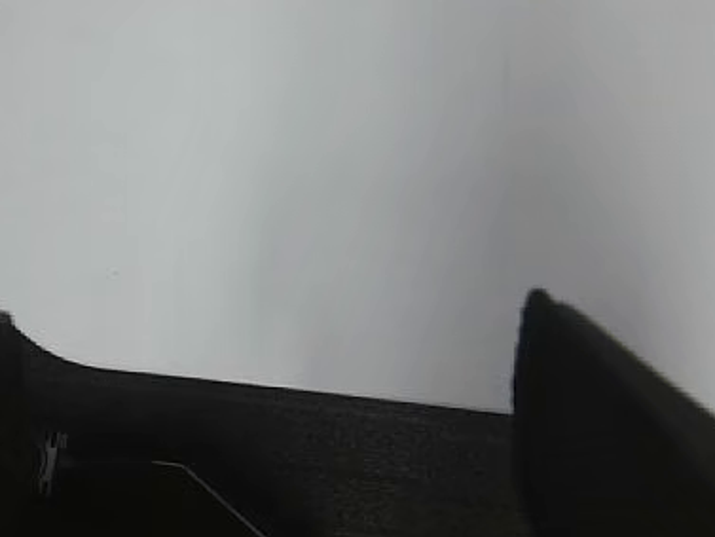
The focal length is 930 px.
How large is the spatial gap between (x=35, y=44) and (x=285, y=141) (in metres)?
0.09

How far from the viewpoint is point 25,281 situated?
0.29 m

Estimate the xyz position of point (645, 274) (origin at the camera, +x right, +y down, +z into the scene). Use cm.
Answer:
(8.8, 0.1, 29.6)

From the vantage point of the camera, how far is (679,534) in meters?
0.09

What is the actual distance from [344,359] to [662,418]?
0.20 m

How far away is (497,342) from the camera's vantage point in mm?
294

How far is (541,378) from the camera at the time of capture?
0.12 m

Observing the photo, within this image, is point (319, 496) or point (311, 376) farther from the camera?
point (319, 496)

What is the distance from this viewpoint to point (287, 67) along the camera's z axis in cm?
30.3

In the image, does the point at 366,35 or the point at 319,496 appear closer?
the point at 366,35

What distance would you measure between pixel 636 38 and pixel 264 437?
2.654 feet

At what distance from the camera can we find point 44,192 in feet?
0.97

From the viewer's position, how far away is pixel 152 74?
302 millimetres

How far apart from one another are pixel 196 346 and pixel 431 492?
78.9 cm

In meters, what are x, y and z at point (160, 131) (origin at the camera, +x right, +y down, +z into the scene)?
(-0.065, -0.045, 0.300)

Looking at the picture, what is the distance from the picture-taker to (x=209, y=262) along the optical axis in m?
0.29

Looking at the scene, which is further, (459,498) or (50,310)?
(459,498)

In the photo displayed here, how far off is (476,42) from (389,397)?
11.7cm

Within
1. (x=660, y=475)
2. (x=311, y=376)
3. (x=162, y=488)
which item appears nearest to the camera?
(x=660, y=475)

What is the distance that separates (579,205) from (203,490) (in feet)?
2.43

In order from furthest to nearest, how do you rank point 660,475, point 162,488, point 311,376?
1. point 162,488
2. point 311,376
3. point 660,475

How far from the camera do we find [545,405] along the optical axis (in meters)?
0.12

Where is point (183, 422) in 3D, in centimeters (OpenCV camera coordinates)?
(-19.5, 17.0, 104.8)
